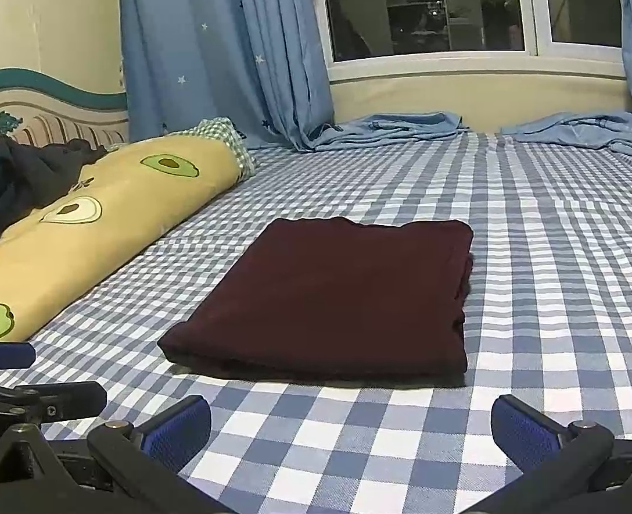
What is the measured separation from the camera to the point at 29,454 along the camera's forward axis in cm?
6.9

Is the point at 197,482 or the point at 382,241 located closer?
the point at 197,482

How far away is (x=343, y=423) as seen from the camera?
321 millimetres

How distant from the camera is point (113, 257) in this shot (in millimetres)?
743

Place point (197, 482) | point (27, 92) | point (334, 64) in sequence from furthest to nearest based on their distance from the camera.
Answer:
point (334, 64)
point (27, 92)
point (197, 482)

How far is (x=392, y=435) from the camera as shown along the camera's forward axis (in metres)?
0.300

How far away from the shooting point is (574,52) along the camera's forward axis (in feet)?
4.272

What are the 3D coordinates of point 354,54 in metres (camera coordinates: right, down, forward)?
(0.144, -0.840, 1.659)

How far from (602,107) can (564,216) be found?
3.358ft

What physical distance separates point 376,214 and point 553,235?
31.5 cm

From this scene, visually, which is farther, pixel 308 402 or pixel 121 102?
pixel 121 102

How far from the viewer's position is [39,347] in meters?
0.521

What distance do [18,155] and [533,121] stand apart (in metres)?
1.586

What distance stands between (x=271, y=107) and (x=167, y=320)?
1.206 metres

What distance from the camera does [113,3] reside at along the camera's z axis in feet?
5.151

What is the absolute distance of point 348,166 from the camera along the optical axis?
1.223 metres

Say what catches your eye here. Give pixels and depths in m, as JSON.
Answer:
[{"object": "blue checked bed sheet", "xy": [607, 271], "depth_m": 0.467}, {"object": "yellow avocado-print pillow", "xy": [72, 235], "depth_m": 0.684}, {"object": "dark maroon garment", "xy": [340, 300], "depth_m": 0.430}]

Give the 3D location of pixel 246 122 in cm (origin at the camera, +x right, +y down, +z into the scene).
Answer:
(-28.5, -54.5, 169.5)
